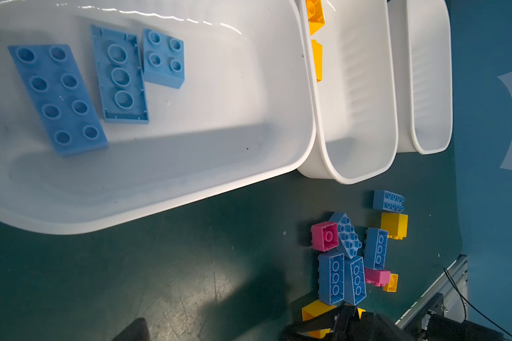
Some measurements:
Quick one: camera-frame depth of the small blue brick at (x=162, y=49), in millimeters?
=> 180 mm.
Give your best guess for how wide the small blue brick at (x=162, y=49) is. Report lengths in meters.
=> 0.032 m.
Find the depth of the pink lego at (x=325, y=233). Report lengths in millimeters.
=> 299 mm.
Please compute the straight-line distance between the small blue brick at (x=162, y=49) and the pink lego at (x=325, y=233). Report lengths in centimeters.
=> 26.0 cm.
